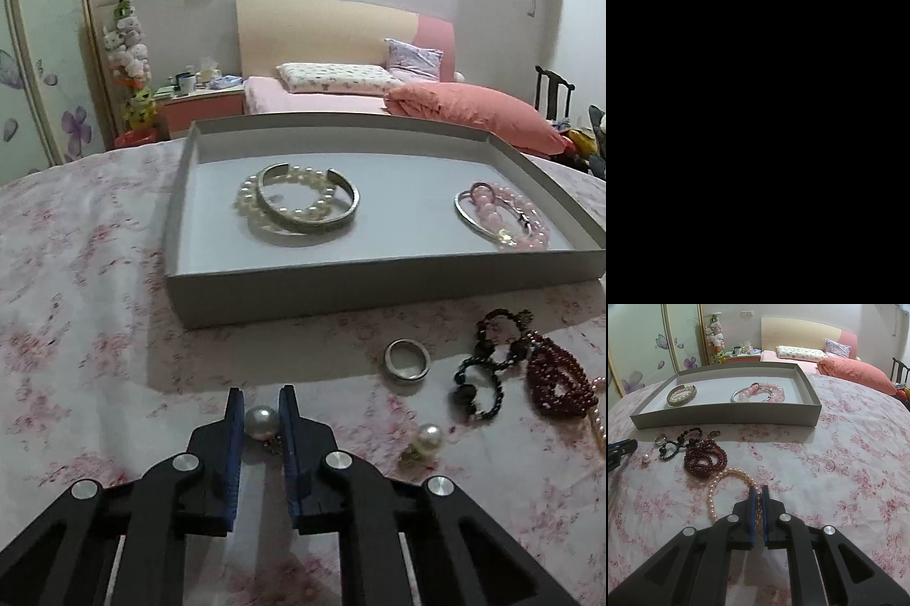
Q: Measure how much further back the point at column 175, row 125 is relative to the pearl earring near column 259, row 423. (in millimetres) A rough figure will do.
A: 1466 mm
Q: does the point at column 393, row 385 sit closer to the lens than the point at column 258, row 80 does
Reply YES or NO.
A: YES
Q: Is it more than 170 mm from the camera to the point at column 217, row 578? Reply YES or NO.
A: NO
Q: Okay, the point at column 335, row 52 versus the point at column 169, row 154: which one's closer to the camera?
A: The point at column 169, row 154
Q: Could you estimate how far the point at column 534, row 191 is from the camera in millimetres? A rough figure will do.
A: 260 mm
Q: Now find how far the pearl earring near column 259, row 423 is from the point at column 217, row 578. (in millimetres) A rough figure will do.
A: 60 mm
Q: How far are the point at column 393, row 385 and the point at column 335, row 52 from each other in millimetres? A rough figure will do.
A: 2196 mm
